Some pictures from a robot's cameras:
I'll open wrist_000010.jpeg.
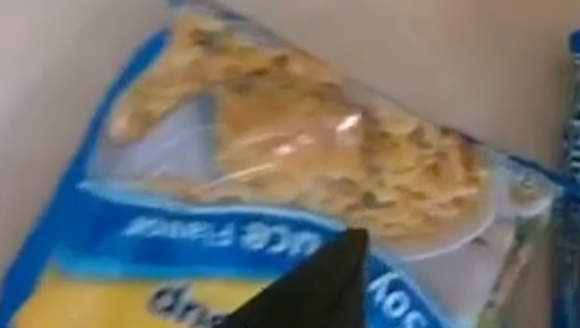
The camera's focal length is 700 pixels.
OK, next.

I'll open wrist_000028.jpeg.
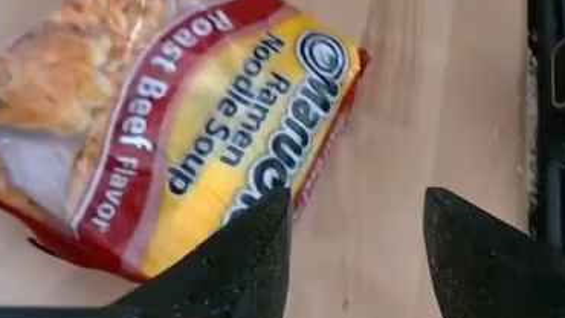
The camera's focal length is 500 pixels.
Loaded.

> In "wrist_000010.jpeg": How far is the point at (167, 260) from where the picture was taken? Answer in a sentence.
The camera sees the point at (167, 260) at a depth of 17.9cm.
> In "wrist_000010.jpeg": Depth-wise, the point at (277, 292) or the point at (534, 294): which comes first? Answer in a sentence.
Of the two, the point at (277, 292) and the point at (534, 294), the one nearest the camera is the point at (277, 292).
